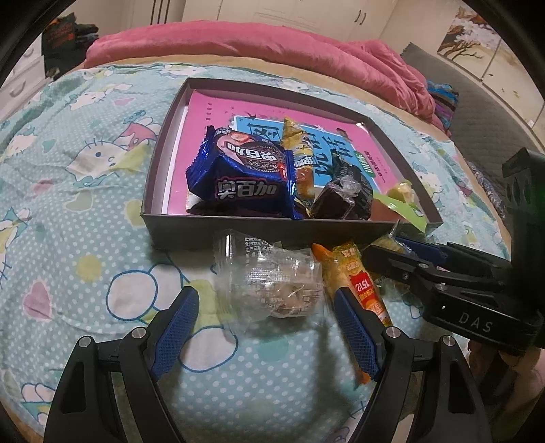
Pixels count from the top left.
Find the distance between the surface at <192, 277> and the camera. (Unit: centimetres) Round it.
Its depth is about 12 centimetres.
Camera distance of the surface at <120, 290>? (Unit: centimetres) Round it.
That's 10 centimetres.
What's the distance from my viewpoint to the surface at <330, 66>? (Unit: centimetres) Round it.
It's roughly 51 centimetres from the lens.
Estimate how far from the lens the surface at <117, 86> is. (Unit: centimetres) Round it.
That's 22 centimetres.
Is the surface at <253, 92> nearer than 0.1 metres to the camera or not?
No.
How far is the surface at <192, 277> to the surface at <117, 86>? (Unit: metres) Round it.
It comes to 0.35 metres.
